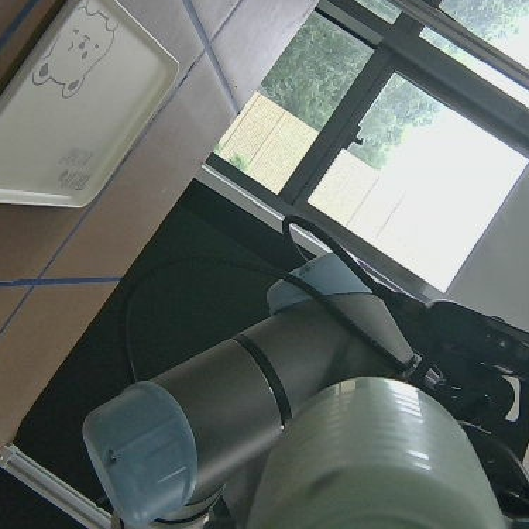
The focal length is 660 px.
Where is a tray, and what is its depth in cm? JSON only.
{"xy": [96, 78], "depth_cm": 68.3}
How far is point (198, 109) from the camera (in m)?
1.065
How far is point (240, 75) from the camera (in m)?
1.166
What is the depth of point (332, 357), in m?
0.421
